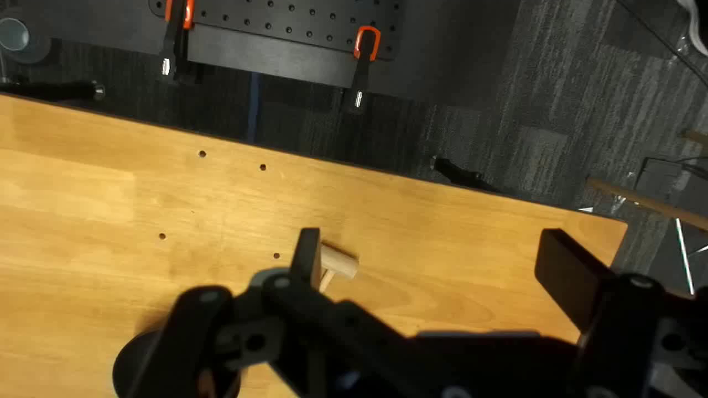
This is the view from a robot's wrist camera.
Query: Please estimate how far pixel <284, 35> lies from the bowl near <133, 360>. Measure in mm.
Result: 496 millimeters.
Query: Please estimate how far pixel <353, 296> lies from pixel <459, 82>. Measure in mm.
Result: 343 millimeters.
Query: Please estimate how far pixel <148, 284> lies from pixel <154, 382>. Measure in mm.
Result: 576 millimeters.
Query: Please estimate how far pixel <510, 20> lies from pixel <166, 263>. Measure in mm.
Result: 570 millimeters.
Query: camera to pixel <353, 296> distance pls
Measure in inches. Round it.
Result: 24 inches.
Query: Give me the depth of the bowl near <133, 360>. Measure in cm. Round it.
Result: 58 centimeters.
